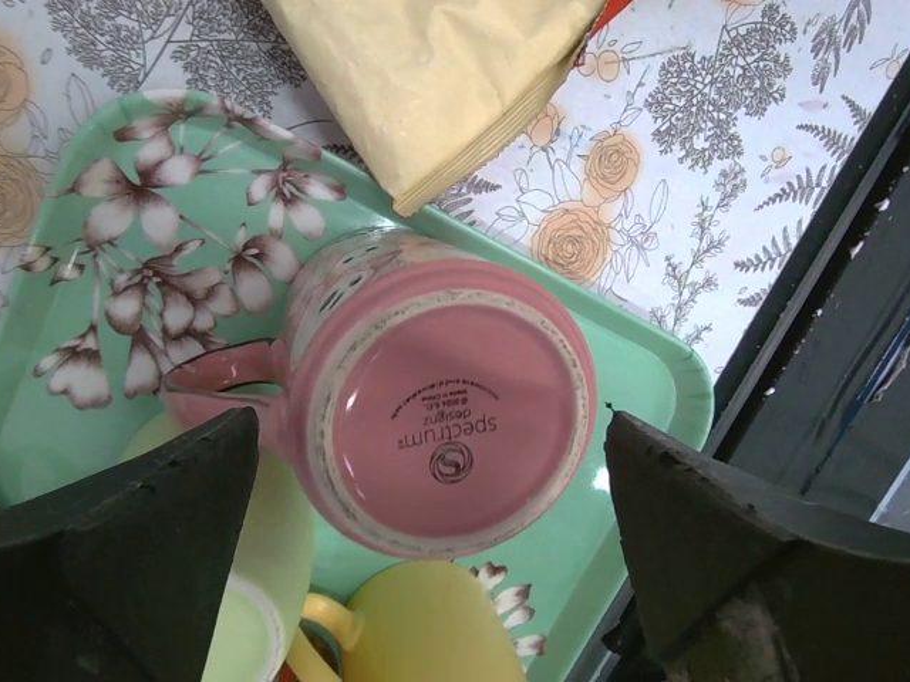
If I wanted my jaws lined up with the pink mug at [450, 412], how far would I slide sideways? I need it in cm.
right 0.6 cm
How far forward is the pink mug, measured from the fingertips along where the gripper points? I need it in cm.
0.8 cm
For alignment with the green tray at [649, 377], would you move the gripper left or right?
right
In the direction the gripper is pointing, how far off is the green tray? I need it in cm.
10.6 cm
